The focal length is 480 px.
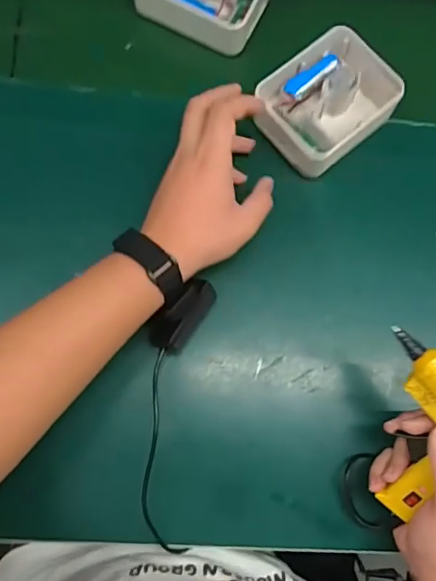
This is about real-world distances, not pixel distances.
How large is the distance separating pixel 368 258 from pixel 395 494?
231 millimetres

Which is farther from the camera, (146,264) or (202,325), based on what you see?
(202,325)

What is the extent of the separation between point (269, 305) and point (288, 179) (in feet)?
0.43

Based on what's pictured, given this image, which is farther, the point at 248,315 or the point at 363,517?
the point at 248,315

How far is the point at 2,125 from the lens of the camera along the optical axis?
20.08 inches

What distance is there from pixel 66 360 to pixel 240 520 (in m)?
0.23

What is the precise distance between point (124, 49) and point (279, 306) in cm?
32.3

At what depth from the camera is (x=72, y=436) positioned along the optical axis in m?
0.43

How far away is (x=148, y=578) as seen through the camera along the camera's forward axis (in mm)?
397

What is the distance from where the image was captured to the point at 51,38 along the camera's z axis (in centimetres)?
54.2

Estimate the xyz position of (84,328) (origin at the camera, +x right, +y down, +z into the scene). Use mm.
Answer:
(-101, 29, 367)

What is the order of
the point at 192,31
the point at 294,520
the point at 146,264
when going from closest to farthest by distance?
the point at 146,264, the point at 294,520, the point at 192,31

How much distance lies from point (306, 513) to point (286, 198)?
31.4cm

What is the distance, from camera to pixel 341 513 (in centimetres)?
42.2

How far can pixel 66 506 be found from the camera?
424 mm

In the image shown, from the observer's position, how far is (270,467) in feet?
1.47

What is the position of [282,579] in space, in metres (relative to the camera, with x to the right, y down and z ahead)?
(0.059, 0.266, 0.413)

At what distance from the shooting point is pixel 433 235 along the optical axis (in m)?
0.49

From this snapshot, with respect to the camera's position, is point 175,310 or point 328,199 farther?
point 328,199

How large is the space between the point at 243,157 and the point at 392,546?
39.9 centimetres

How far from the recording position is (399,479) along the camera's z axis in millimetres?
383

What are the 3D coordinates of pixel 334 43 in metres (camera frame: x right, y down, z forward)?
(0.121, -0.251, 0.506)

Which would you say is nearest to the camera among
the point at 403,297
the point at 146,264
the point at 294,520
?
the point at 146,264
